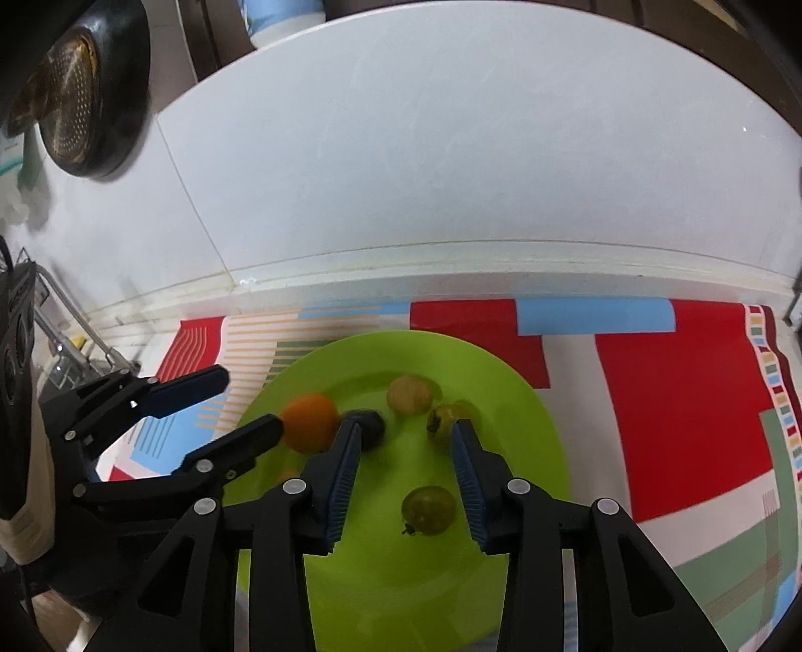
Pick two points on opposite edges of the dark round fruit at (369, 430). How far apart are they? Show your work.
Actual span ≈ 2.6 cm
Endpoints: (357, 409), (378, 445)
Apparent span = √((378 - 357)² + (445 - 409)²) = 42 px
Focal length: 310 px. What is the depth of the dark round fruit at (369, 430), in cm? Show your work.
Distance from the camera = focal length · actual span / apparent span = 310 · 2.6 / 42 = 19.2 cm
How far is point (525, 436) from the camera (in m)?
0.164
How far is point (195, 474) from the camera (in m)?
0.090
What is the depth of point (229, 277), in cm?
28.0
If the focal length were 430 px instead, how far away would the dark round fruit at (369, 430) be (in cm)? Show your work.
Distance from the camera = focal length · actual span / apparent span = 430 · 2.6 / 42 = 26.6 cm
